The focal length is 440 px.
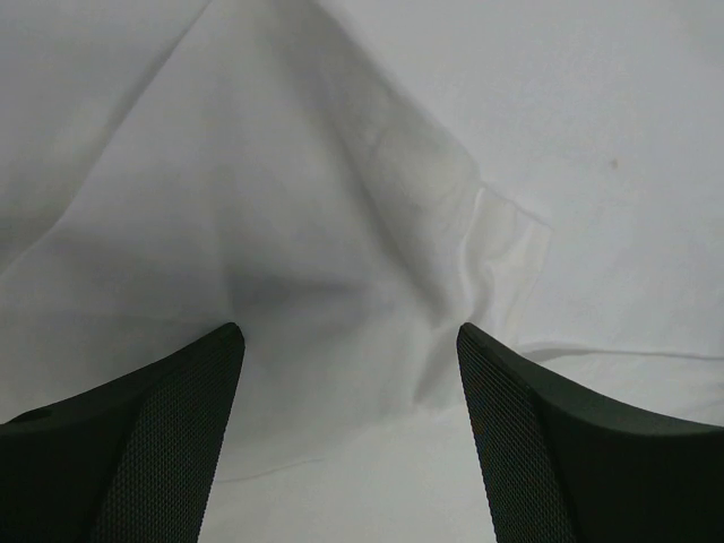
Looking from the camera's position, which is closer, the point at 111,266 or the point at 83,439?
the point at 83,439

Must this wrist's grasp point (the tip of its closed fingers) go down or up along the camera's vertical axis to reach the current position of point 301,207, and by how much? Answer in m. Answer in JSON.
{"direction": "up", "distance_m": 0.042}

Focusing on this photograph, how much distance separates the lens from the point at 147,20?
112mm

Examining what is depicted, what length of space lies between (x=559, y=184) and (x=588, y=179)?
1.9 centimetres

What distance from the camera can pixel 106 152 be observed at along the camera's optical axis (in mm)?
118

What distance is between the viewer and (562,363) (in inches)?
9.52

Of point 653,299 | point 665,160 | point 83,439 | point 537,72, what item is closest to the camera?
point 83,439

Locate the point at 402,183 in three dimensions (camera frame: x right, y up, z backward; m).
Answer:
(0.014, 0.034, -0.161)

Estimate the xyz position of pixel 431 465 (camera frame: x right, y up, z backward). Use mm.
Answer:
(33, -94, -220)

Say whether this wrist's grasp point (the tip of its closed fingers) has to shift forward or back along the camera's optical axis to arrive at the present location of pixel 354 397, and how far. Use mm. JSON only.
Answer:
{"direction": "forward", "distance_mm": 35}

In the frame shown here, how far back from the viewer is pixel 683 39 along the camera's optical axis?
20.2 centimetres

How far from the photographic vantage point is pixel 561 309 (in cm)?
22.6

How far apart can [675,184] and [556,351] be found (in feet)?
0.36

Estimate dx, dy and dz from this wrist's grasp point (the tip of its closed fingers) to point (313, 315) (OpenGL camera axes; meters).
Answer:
(-0.012, 0.005, -0.014)

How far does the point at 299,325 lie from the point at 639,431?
119mm

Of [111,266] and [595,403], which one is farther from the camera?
[111,266]

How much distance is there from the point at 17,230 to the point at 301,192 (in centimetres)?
7.8

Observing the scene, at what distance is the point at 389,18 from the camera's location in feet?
0.46

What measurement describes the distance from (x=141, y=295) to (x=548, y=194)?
0.17m

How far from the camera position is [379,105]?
14.7cm

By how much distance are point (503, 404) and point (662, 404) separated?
278 millimetres

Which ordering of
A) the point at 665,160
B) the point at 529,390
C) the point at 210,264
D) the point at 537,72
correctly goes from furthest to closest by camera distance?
the point at 665,160 → the point at 537,72 → the point at 210,264 → the point at 529,390

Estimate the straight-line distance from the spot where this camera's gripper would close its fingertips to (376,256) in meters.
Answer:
0.03

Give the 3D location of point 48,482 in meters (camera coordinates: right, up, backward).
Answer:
(-0.044, -0.029, -0.061)

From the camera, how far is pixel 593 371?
25.8 centimetres

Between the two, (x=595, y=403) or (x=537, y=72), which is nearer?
(x=595, y=403)

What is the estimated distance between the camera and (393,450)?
0.20 m
